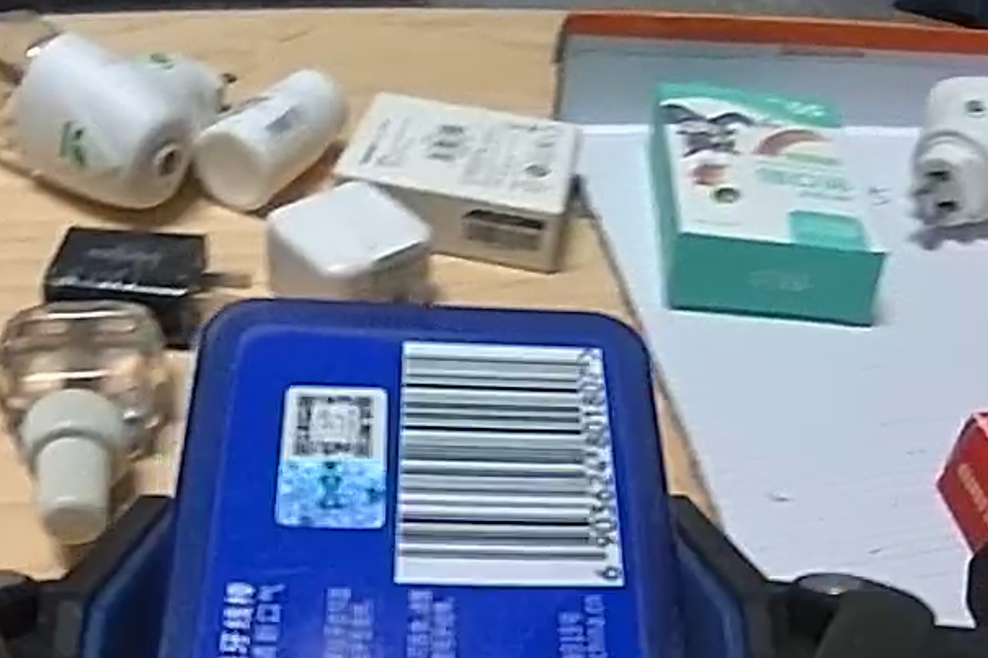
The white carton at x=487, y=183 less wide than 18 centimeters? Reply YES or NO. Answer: YES
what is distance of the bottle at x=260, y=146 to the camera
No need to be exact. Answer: Roughly 40 centimeters
